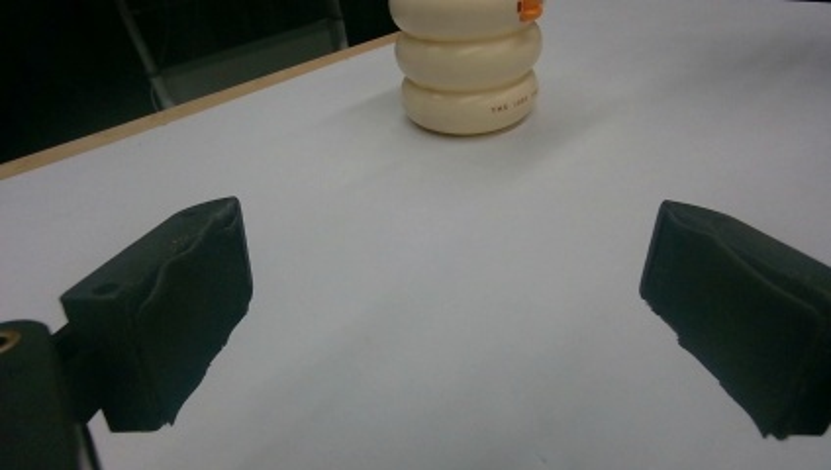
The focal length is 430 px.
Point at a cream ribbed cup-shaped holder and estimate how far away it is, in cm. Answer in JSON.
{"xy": [469, 46], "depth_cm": 26.9}
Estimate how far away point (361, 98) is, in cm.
38.9
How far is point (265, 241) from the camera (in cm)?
23.8
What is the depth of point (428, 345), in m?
0.175
